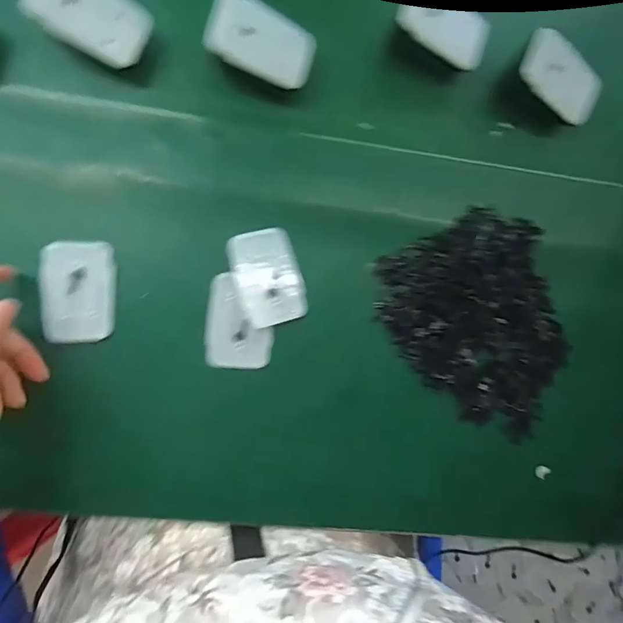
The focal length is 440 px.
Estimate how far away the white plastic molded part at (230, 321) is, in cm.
32.7
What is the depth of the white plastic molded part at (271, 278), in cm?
32.9
